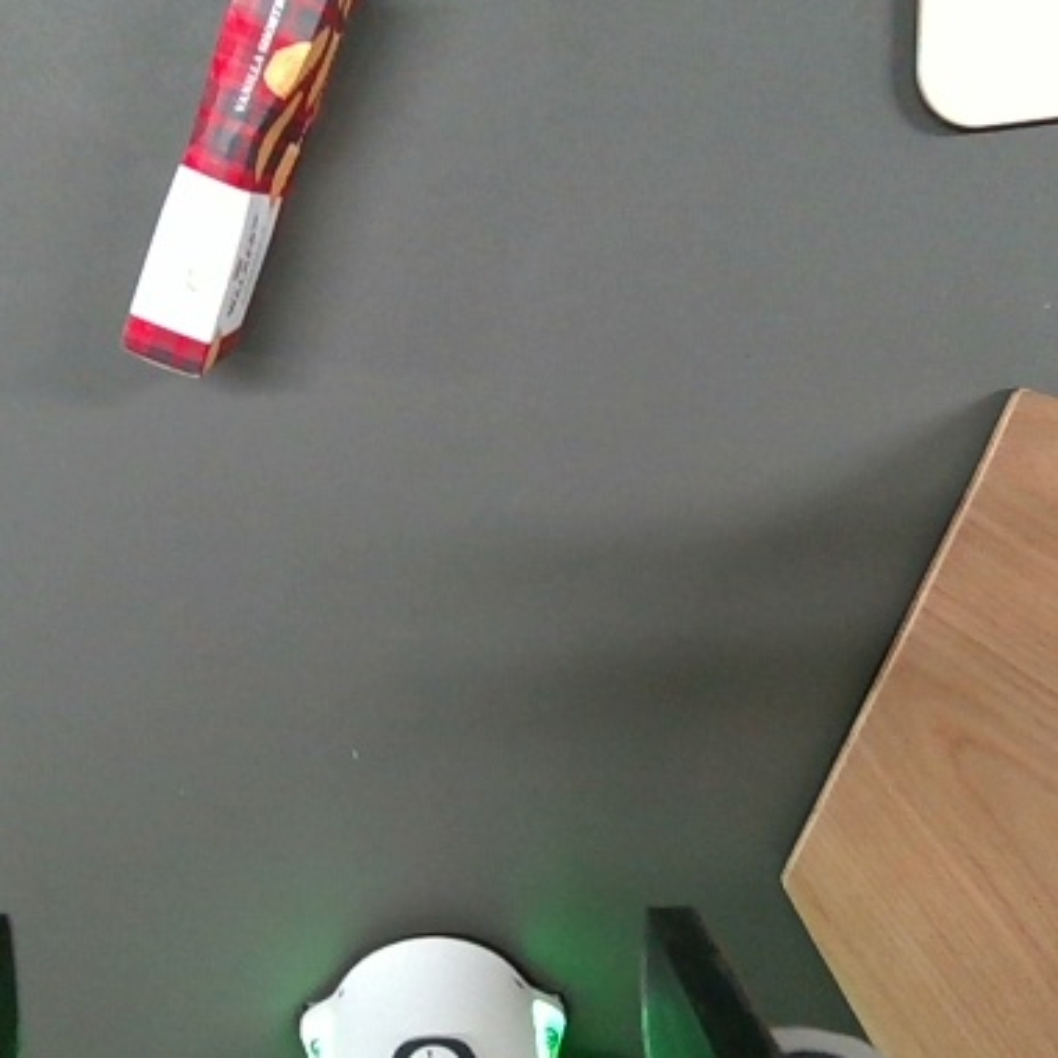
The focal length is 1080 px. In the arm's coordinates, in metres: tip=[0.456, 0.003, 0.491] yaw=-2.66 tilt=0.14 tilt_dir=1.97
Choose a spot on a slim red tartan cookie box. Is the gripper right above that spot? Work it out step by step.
Slim red tartan cookie box: pixel (287, 15)
Spot straight below the gripper: (385, 406)
Gap right in the picture ≈ -0.039 m
Gap up in the picture ≈ 0.191 m
Picture right, in the arm's axes = (cos(yaw), sin(yaw)) = (cos(-2.66), sin(-2.66)) = (-0.886, -0.463)
Picture up, in the arm's axes = (-sin(yaw), cos(yaw)) = (0.463, -0.886)
Move = gap right × picture right + gap up × picture up = -0.039 × (-0.886, -0.463) + 0.191 × (0.463, -0.886) = (0.123, -0.151) m
Goal = tip + move = (0.456, 0.003) + (0.123, -0.151) = (0.579, -0.148) m
Distance to move = √(0.123² + (-0.151)²) = 0.195 m
Lined up (within 0.02 m)? 0.195 ≥ 0.02, so no
